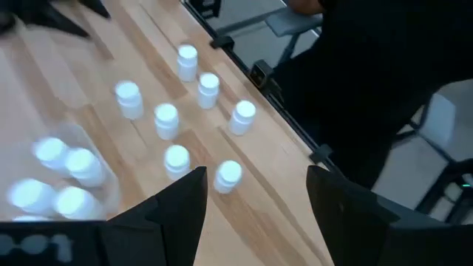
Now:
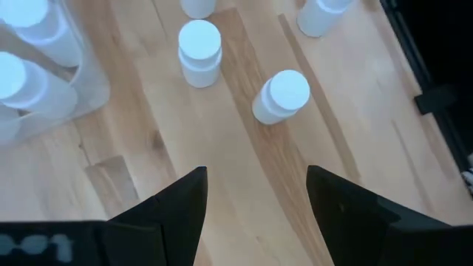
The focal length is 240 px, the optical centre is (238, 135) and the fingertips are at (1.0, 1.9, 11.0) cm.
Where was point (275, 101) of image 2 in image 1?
[224, 179]
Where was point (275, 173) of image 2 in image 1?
[238, 224]
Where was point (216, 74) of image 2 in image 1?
[187, 171]
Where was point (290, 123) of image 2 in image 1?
[238, 189]
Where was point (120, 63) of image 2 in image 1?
[125, 176]
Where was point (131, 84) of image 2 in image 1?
[134, 187]
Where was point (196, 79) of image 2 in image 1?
[175, 176]
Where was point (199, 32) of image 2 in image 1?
[176, 152]
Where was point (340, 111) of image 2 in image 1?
[267, 174]
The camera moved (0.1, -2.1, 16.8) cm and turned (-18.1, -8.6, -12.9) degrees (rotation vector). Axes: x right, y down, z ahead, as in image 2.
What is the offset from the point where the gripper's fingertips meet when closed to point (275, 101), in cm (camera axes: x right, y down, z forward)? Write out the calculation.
In image 1: (224, 179)
Lens distortion: small
Without the rotation = (224, 179) rotated by (18.1, 8.6, 12.9) degrees = (259, 103)
Parallax in x = 259 - 275 = -16 px
Pixels from centre = 259 - 238 = 21 px
Depth = (focal length × move right - pixels from centre × move ahead) / parallax = (240 × 0.1 - 21 × 16.8) / (-16) = (24 - 352.8) / (-16) = -328.8 / (-16) = 20.6 cm
Right of the camera = (x - centre x) × depth / focal length = (275 - 238) × 20.6 / 240 = 3.2 cm
Down from the camera = (y - centre y) × depth / focal length = (101 - 135) × 20.6 / 240 = -2.9 cm
From the fingertips = (right, down, depth) - fingertips = (3.2, -2.9, 20.6) - (1.0, 1.9, 11.0) = (2.2, -4.8, 9.6) cm
Between the fingers? no
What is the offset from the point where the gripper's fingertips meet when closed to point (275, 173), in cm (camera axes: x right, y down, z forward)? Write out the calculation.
In image 1: (238, 224)
Lens distortion: small
Without the rotation = (238, 224) rotated by (18.1, 8.6, 12.9) degrees = (263, 147)
Parallax in y = 147 - 173 = -26 px
Pixels from centre = 147 - 135 = 12 px
Depth = (focal length × move down - pixels from centre × move ahead) / parallax = (240 × (-2.1) - 12 × 16.8) / (-26) = (-504 - 201.6) / (-26) = -705.6 / (-26) = 27.1 cm
Right of the camera = (x - centre x) × depth / focal length = (275 - 238) × 27.1 / 240 = 4.2 cm
Down from the camera = (y - centre y) × depth / focal length = (173 - 135) × 27.1 / 240 = 4.3 cm
From the fingertips = (right, down, depth) - fingertips = (4.2, 4.3, 27.1) - (1.0, 1.9, 11.0) = (3.2, 2.4, 16.1) cm
Between the fingers? no
